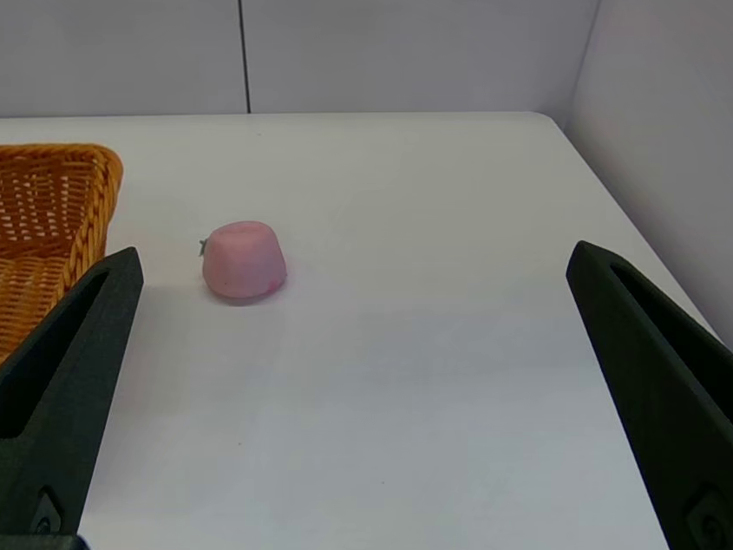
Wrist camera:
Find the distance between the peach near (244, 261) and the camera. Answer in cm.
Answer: 41.7 centimeters
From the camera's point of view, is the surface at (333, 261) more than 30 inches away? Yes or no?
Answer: no
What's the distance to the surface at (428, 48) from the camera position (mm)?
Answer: 682 millimeters
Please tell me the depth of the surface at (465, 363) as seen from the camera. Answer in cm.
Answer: 40.6 centimeters
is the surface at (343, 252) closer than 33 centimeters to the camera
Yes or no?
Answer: no
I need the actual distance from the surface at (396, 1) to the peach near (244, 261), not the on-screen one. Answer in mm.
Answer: 392 millimeters
